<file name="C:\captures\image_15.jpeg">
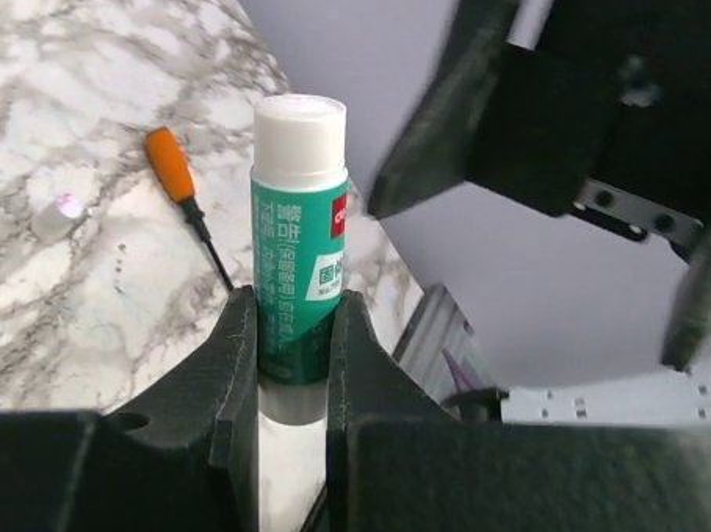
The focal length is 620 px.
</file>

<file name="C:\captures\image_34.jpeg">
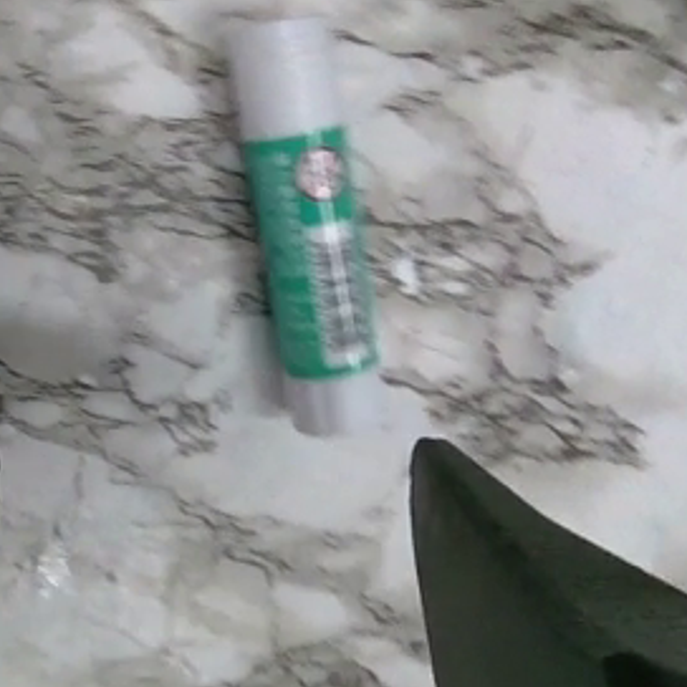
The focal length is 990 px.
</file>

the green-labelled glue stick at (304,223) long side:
8.1 centimeters
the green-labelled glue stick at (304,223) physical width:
1.9 centimeters
